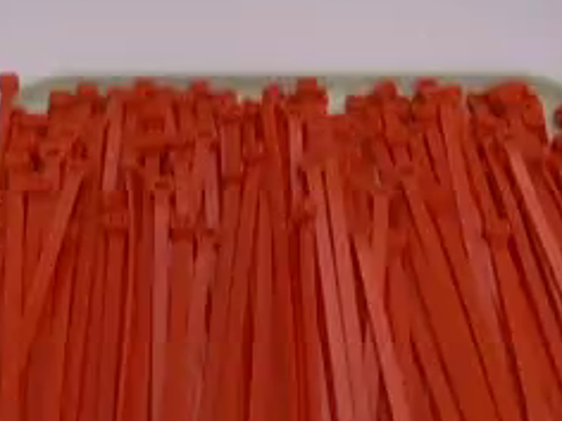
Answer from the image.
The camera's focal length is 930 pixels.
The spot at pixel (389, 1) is 0 millimeters above the table.
